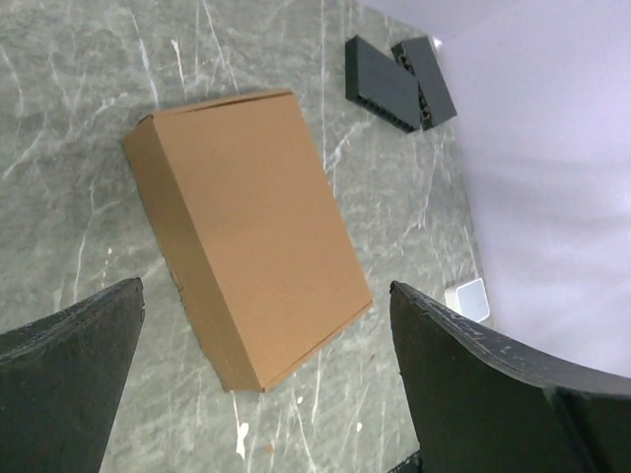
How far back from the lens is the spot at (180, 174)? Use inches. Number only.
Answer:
13.9
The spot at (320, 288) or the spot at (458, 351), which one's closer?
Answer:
spot at (458, 351)
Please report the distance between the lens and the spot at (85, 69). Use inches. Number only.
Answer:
14.7
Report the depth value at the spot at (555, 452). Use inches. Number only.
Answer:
2.5
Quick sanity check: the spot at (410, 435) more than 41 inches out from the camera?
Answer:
No
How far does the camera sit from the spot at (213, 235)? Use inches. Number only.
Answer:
14.4
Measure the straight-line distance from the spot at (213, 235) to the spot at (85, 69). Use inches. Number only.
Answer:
7.7
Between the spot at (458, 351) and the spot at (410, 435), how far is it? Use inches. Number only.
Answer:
22.7
